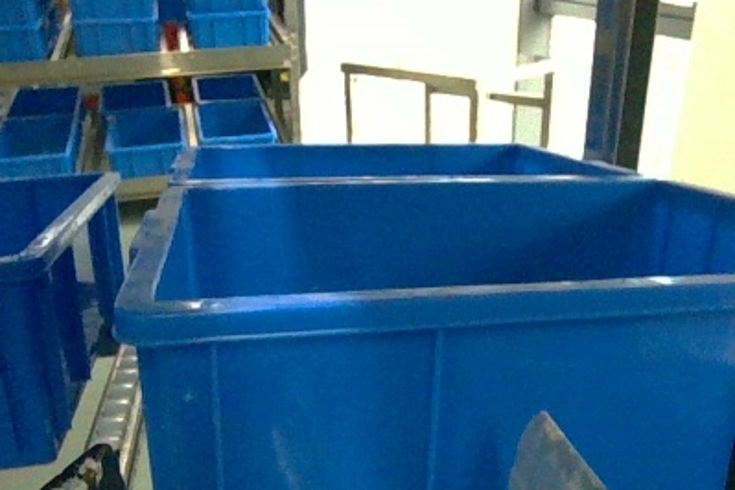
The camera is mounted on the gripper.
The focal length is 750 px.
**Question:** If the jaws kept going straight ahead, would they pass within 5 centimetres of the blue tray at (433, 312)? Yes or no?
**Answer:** No.

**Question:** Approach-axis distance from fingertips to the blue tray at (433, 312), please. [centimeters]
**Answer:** About 20.1 centimetres.

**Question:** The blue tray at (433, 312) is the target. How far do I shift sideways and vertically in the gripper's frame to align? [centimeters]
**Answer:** Right by 2.1 centimetres and down by 10.0 centimetres.

